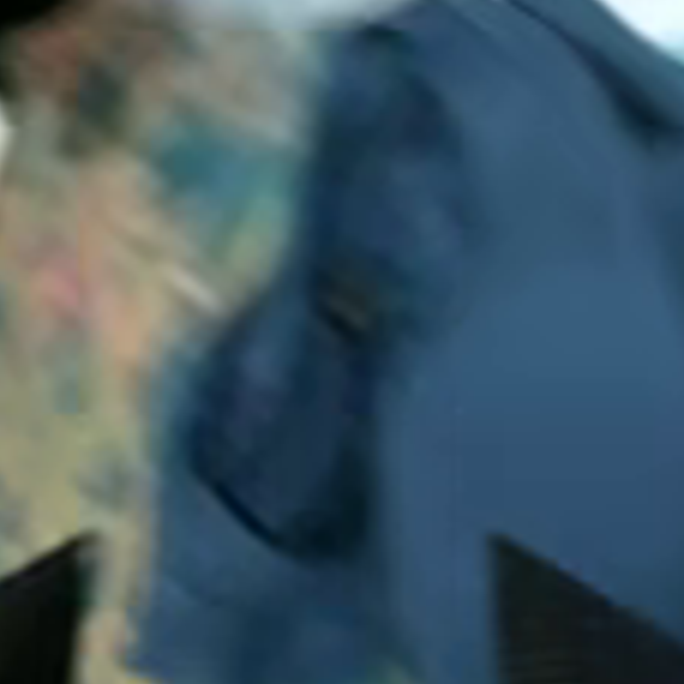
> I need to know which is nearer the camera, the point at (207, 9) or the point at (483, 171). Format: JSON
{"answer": "point at (483, 171)"}
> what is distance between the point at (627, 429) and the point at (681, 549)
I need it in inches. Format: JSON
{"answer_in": 1.2}
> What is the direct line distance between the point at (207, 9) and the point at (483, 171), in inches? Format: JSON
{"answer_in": 7.3}
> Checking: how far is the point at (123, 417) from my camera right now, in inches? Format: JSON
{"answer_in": 19.2}
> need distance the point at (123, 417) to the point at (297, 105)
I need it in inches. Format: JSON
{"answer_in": 5.0}
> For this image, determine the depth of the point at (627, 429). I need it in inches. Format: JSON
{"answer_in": 12.3}
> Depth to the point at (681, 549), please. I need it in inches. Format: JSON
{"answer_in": 11.8}
